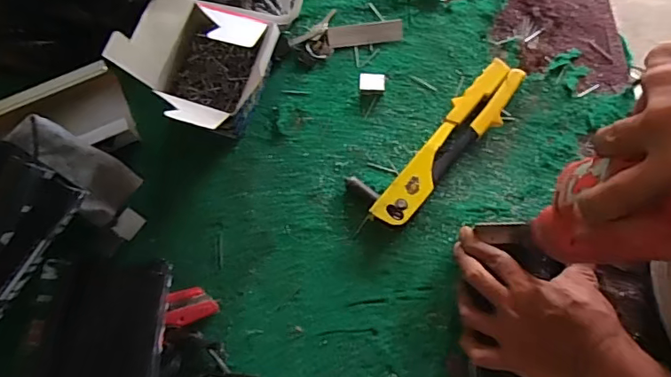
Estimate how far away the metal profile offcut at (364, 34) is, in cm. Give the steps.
Edges: (326, 39), (402, 30)
True size ~ 9.8 cm
Size in the image = sqrt((402 - 326)**2 + (39 - 30)**2) = 77 px
Focal length ~ 510 px
Distance = focal length * true size / size in the image = 510 * 9.8 / 77 = 64.9 cm
